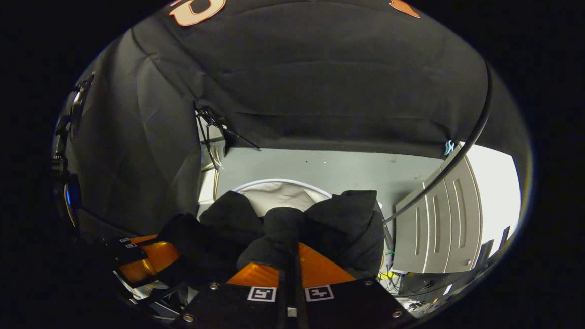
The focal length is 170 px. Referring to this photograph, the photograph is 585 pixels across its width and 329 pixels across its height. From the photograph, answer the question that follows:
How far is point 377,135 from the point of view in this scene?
3.139 ft

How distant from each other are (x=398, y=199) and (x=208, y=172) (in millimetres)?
1298

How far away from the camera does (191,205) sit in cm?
86.9

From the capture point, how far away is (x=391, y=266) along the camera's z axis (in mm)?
610

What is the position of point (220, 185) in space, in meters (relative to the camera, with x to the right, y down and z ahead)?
(-0.475, 0.153, 0.991)

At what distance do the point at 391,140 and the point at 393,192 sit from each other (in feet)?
1.315

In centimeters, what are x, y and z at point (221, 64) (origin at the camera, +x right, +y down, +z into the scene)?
(-34.5, -57.3, 60.2)

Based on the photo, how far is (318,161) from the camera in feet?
3.459

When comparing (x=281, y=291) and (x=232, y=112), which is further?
(x=232, y=112)

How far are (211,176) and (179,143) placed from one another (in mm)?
342

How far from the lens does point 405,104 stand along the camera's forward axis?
0.681 metres

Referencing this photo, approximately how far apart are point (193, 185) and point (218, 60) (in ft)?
2.797

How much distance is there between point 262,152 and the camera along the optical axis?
1116 mm

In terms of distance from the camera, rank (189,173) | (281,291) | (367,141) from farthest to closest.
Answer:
1. (367,141)
2. (189,173)
3. (281,291)

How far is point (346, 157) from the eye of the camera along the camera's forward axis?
1.059m

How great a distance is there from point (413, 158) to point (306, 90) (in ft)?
3.231

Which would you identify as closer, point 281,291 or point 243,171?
point 281,291

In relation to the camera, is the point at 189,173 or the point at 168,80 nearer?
the point at 168,80

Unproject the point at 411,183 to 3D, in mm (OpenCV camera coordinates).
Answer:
(838, 136, 902)

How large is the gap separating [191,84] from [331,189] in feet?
3.593

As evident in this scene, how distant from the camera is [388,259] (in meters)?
0.643

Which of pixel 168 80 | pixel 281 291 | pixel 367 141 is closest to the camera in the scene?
pixel 281 291

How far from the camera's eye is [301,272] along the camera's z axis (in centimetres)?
8.7
